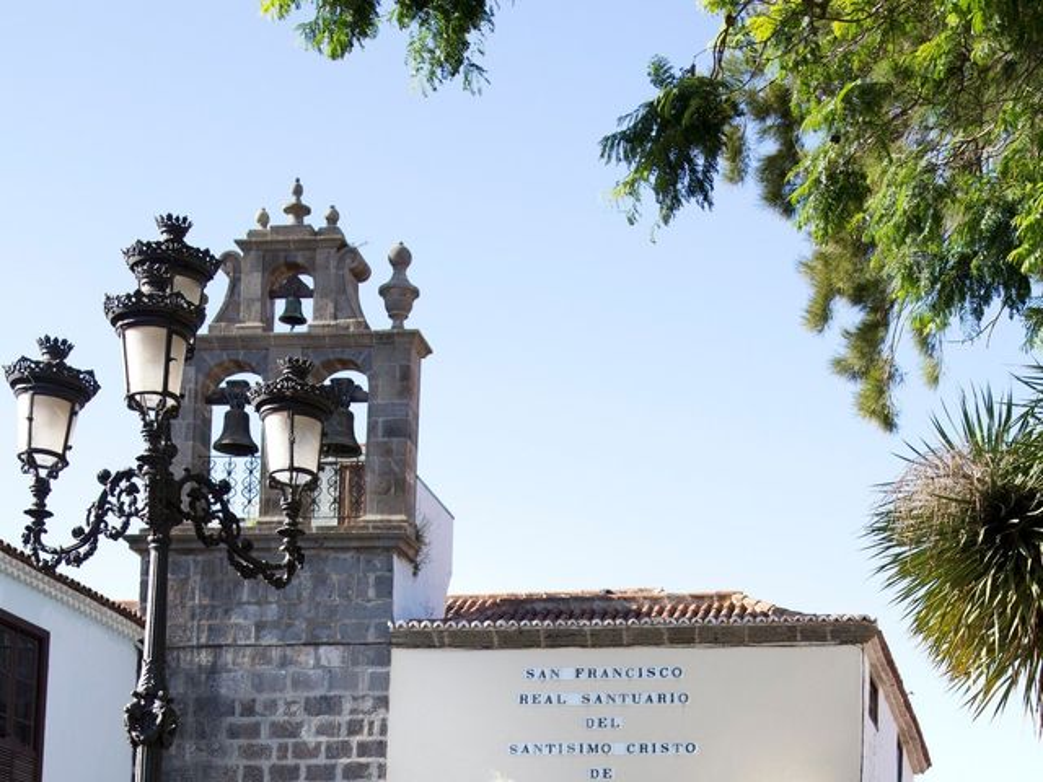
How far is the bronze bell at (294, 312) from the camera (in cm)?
2093.8
